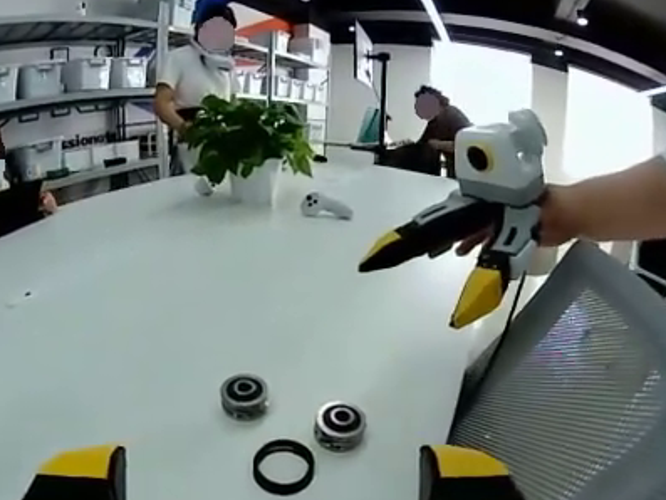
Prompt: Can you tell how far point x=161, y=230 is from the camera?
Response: 71.8 cm

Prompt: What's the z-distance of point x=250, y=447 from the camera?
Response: 24.3 cm

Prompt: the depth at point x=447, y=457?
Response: 9.0 cm

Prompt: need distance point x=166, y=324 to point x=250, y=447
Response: 21.2 cm

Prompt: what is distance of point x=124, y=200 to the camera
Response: 98.8 cm

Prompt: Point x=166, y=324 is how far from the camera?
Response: 39.0 cm

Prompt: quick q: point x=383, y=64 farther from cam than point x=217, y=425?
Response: yes

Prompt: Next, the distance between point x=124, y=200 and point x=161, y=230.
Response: 40.9 cm

